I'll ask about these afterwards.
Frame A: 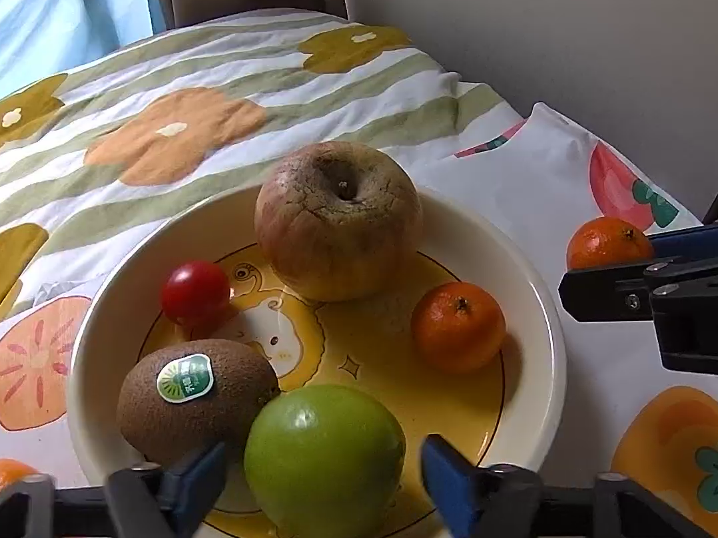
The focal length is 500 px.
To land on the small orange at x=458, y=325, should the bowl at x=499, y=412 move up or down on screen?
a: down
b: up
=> b: up
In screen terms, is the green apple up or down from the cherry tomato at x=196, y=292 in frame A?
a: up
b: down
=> b: down
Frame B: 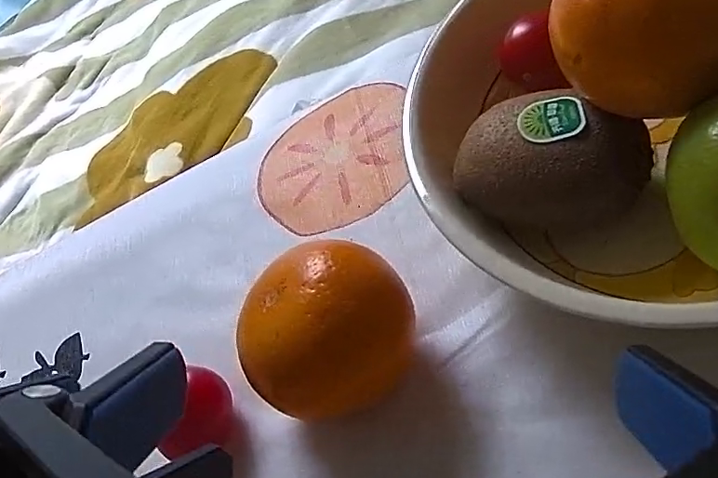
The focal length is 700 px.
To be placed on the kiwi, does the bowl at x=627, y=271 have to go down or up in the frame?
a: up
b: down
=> a: up
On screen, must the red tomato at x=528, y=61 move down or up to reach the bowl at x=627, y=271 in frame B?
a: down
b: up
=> a: down
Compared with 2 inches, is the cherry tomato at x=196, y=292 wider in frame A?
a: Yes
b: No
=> b: No
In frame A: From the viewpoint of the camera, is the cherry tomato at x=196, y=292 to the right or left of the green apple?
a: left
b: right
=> a: left
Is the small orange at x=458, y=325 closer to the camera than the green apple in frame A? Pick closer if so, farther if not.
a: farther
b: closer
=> a: farther
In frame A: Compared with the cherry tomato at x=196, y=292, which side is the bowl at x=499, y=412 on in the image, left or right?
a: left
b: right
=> b: right
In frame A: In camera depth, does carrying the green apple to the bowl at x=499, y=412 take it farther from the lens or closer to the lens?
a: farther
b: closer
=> a: farther
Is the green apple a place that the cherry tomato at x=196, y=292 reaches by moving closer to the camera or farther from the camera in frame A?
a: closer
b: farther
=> a: closer
